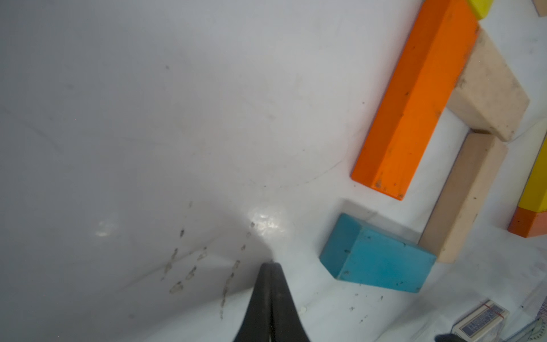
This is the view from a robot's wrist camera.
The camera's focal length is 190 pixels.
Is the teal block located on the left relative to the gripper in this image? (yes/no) no
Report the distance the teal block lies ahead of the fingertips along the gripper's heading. 1.1 centimetres
